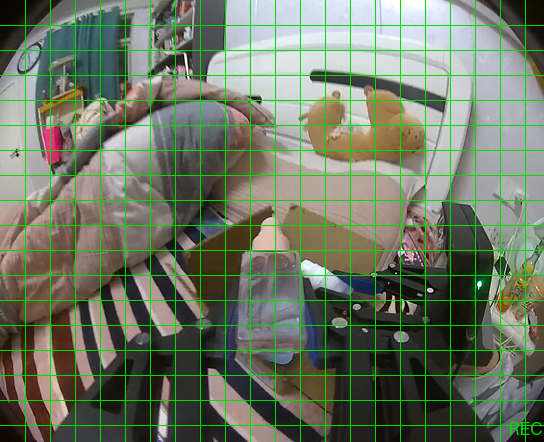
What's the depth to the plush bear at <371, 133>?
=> 55.3 cm
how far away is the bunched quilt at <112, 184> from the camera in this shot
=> 32.3 cm
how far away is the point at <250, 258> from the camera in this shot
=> 11.6 cm
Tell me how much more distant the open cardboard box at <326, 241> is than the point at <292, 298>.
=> 17.4 cm
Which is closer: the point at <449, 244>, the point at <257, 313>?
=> the point at <257, 313>
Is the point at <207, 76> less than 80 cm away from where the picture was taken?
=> no
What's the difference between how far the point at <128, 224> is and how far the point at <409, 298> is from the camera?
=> 18.3 cm
